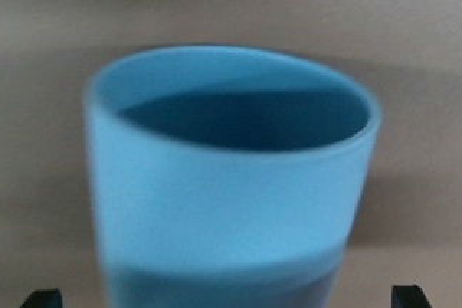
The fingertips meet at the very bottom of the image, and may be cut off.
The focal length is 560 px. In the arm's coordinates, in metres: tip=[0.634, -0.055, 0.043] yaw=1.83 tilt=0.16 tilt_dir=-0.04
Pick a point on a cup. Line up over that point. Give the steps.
Cup: pixel (226, 206)
Where the gripper would land: (228, 297)
Gap right in the picture ≈ 0.003 m
Gap up in the picture ≈ 0.041 m
Picture right, in the arm's axes = (cos(yaw), sin(yaw)) = (cos(1.83), sin(1.83)) = (-0.256, 0.967)
Picture up, in the arm's axes = (-sin(yaw), cos(yaw)) = (-0.967, -0.256)
Move = gap right × picture right + gap up × picture up = 0.003 × (-0.256, 0.967) + 0.041 × (-0.967, -0.256) = (-0.040, -0.008) m
Target = tip + move = (0.634, -0.055) + (-0.040, -0.008) = (0.594, -0.063) m
Length of the move = √((-0.040)² + (-0.008)²) = 0.041 m
Lined up before moving (within 0.02 m)? 0.041 ≥ 0.02, so no
